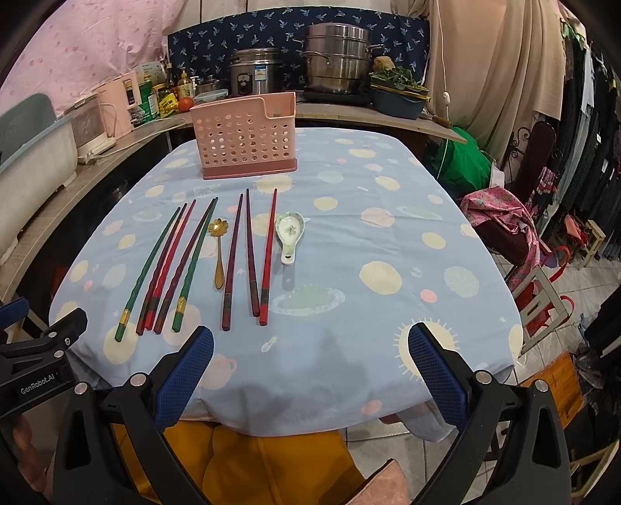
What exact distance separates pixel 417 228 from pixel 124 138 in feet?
2.982

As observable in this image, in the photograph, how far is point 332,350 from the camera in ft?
0.649

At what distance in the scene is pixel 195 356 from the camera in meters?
0.089

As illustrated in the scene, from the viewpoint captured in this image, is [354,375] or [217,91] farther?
[217,91]

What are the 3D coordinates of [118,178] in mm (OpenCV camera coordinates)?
(-627, -267, 553)

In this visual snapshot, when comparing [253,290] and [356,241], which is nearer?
[253,290]

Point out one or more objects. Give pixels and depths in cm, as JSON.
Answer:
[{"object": "white ceramic spoon", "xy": [289, 235], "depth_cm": 29.5}, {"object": "blue basin", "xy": [400, 101], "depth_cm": 68.4}, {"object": "blue spotted tablecloth", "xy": [388, 272], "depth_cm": 25.9}, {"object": "rice cooker", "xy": [252, 78], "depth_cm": 78.0}, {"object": "gold flower-headed spoon", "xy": [218, 249], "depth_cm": 28.4}, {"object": "pink perforated utensil holder", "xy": [247, 136], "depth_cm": 36.0}]

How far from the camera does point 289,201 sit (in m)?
0.352

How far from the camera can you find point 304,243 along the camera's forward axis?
0.290 m

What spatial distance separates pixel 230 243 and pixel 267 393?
0.187 metres

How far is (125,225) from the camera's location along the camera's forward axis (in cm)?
32.3

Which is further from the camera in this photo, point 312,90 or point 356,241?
point 312,90

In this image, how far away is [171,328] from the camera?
8.12 inches

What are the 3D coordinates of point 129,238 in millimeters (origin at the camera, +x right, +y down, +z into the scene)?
(-289, -35, 298)

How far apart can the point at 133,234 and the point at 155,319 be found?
0.604 ft

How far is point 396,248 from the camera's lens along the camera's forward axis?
284 mm

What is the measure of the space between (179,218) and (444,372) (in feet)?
1.242

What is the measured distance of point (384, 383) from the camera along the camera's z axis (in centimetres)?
17.6
